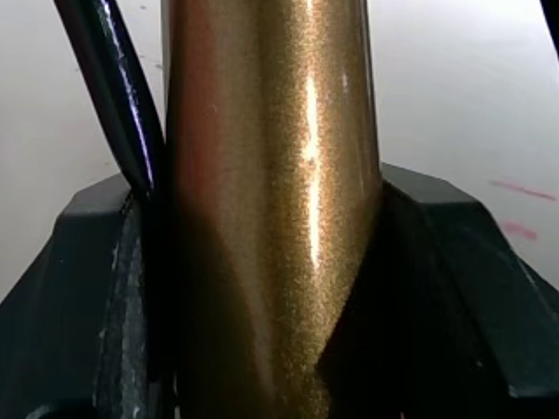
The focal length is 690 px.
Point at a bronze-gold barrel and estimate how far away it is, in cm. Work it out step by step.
Location: (264, 6)
Edges: (168, 120), (372, 113)
Size in the image = sqrt((372 - 168)^2 + (120 - 113)^2) = 204 px
True size ≈ 2.5 cm
Distance from the camera = focal length * true size / size in the image = 690 * 2.5 / 204 = 8.5 cm
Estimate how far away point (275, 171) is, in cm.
7.7
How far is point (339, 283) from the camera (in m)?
0.074
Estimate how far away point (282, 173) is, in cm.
7.7
